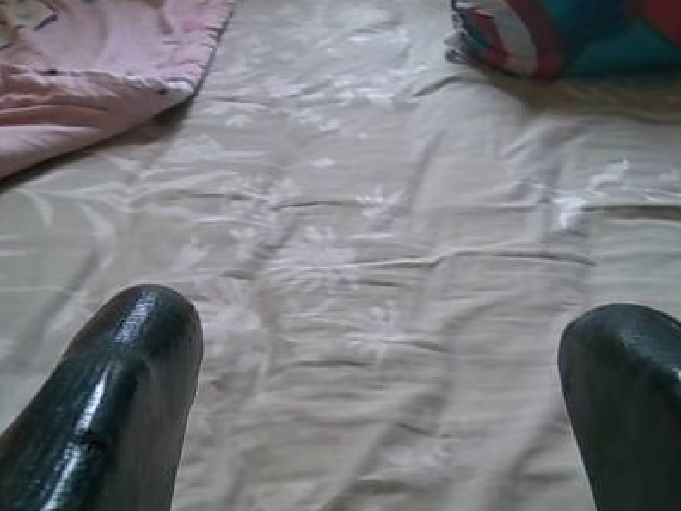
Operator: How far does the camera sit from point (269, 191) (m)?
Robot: 0.70 metres
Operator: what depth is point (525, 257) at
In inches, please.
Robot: 25 inches
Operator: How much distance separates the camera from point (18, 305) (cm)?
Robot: 56 centimetres
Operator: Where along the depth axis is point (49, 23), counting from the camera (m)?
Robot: 0.96 metres
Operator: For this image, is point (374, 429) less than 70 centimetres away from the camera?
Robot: Yes
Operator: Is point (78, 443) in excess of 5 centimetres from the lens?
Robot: Yes
